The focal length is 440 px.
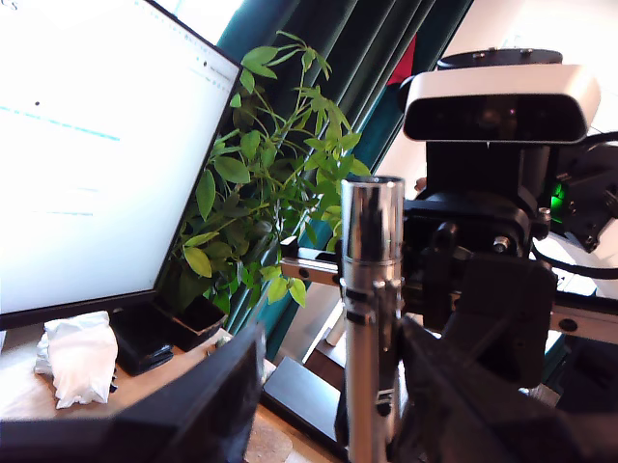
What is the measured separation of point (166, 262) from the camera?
1.894ft

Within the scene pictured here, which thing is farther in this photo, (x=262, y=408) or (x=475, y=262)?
(x=262, y=408)

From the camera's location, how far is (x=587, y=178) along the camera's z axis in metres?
0.254

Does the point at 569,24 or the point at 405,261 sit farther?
the point at 569,24

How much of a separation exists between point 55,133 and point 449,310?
340mm

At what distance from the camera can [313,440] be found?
2.253ft

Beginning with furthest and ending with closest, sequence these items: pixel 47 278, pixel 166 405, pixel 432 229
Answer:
pixel 47 278 → pixel 432 229 → pixel 166 405

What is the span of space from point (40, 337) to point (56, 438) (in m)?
0.627

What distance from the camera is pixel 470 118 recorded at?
0.183m

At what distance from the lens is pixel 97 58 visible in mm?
363

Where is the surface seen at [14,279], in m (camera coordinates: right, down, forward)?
(-0.271, 0.034, 0.390)

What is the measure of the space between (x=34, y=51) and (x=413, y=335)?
346mm

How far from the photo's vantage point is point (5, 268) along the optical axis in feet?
1.234

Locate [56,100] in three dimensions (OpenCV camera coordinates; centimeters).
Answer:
(-20.8, -11.1, 34.8)

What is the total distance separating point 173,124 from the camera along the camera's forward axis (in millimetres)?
471

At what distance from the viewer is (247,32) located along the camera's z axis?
723mm

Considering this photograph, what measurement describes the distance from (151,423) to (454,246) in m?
0.155

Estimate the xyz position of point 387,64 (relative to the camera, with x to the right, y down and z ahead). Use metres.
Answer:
(0.194, -0.508, 1.257)

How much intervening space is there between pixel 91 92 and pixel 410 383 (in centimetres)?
37.2

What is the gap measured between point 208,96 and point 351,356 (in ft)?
1.468

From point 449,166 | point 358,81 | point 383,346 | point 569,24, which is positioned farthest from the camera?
point 569,24

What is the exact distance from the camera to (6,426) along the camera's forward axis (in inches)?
2.27

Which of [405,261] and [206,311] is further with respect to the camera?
[206,311]
